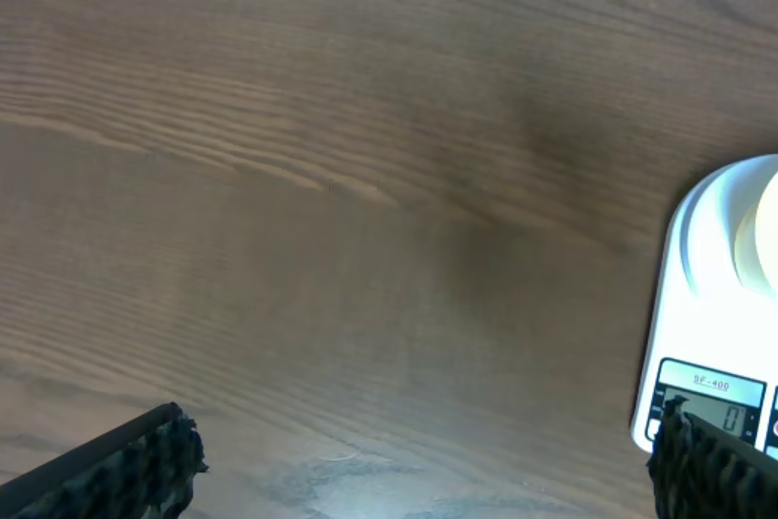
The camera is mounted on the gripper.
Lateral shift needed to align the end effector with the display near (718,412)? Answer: It comes to 188 mm right.
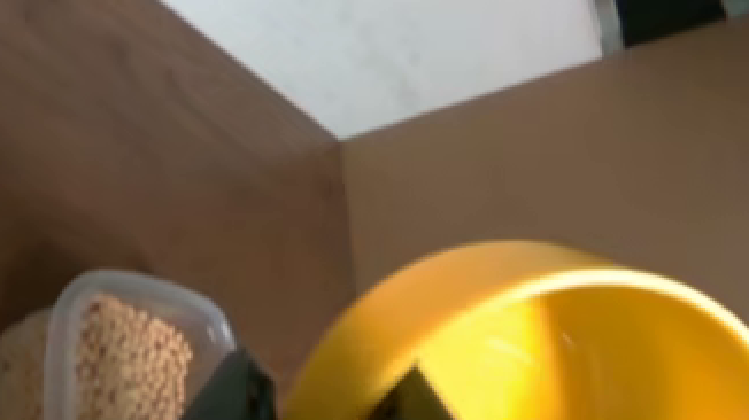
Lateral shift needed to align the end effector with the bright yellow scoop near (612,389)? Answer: It comes to 51 mm right.
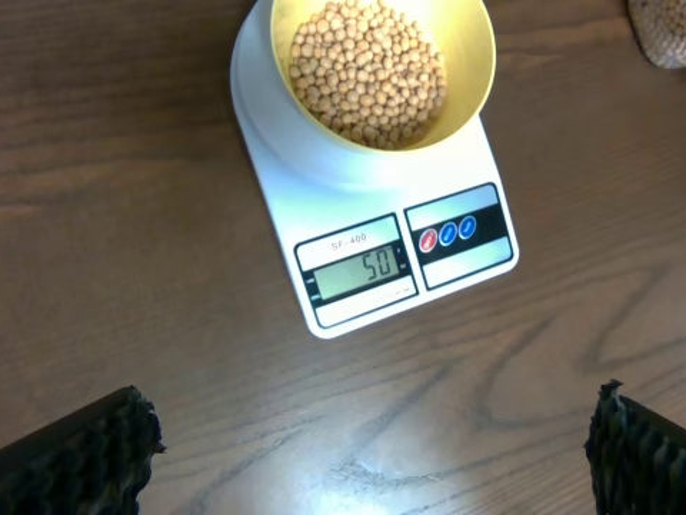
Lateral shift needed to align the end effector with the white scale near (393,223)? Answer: It comes to 11 mm right.
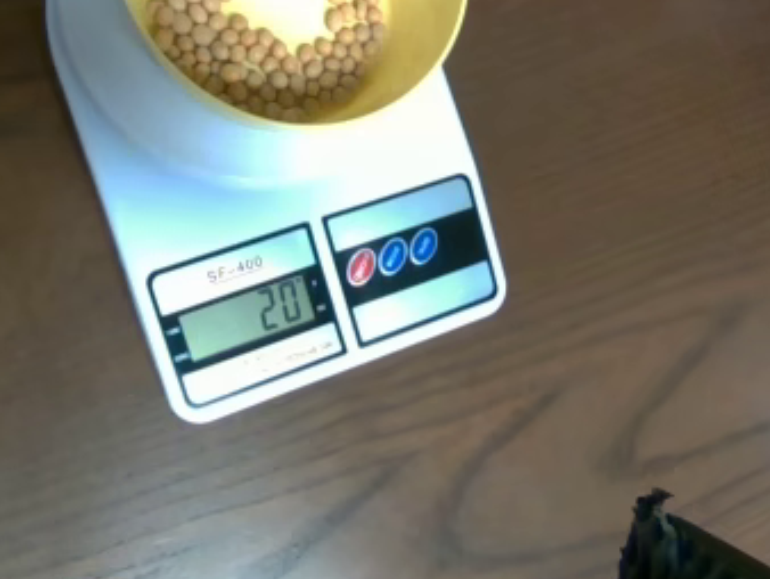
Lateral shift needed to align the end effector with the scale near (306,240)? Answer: It comes to 11 mm right.
